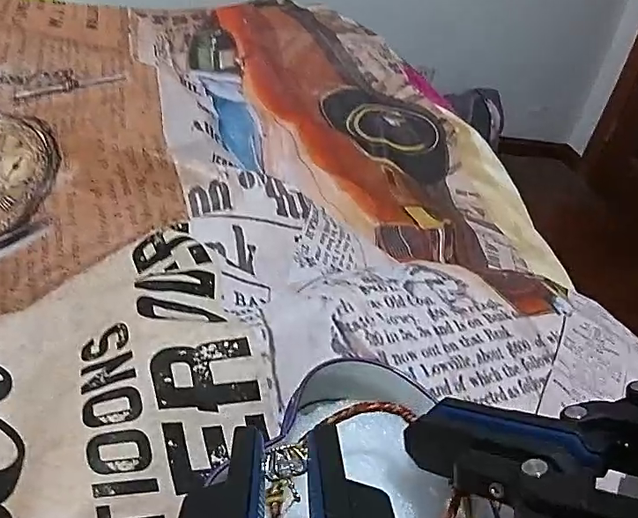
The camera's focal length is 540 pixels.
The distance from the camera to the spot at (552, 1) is 159.9 cm.
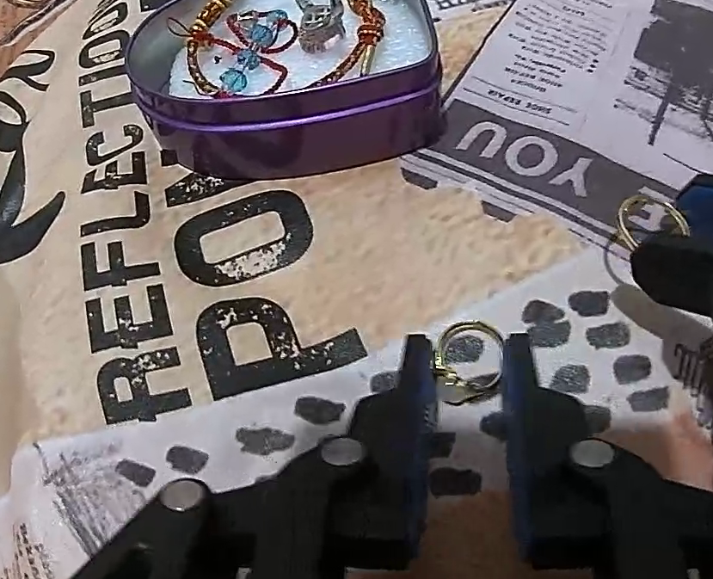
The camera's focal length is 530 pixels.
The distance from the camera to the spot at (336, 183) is 15.9 cm.
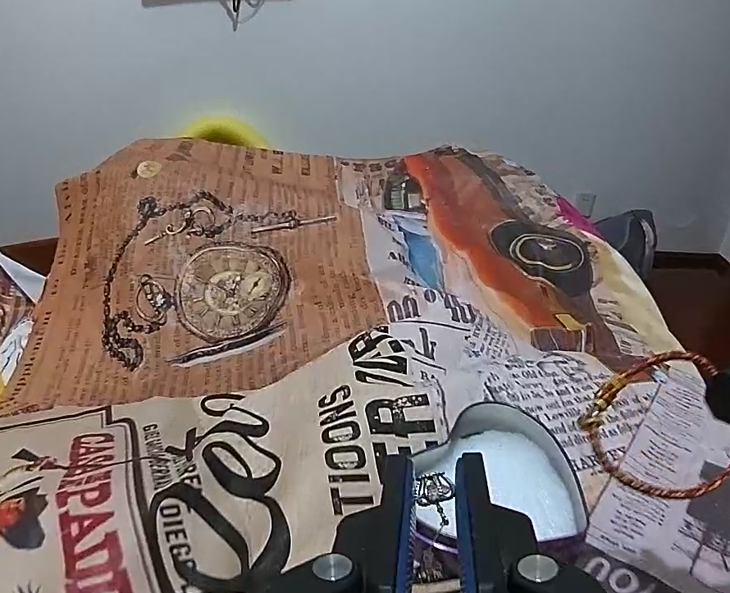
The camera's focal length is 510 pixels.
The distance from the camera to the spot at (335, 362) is 42.6 cm.
